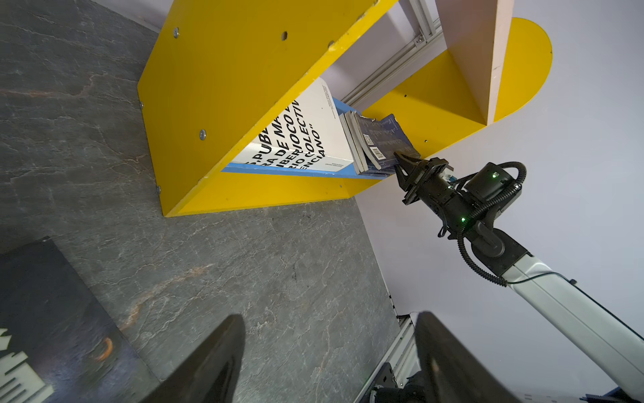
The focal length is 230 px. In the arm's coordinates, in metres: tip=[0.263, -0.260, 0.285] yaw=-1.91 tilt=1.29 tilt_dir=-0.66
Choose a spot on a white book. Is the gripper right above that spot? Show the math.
White book: pixel (303, 141)
Spot straight below the gripper: (135, 368)
Gap right in the image ≈ 0.043 m
Gap up in the image ≈ 0.222 m
Image right, in the arm's axes = (cos(yaw), sin(yaw)) = (cos(-1.91), sin(-1.91)) = (-0.333, -0.943)
Image up, in the arm's axes = (-sin(yaw), cos(yaw)) = (0.943, -0.333)
Move = gap right * image right + gap up * image up = 0.043 * (-0.333, -0.943) + 0.222 * (0.943, -0.333) = (0.195, -0.114) m
New position = tip + move = (0.263, -0.260) + (0.195, -0.114) = (0.458, -0.374) m
Length of the move = sqrt(0.195^2 + (-0.114)^2) = 0.226 m
Lined up (within 0.02 m)? 0.226 >= 0.02, so no
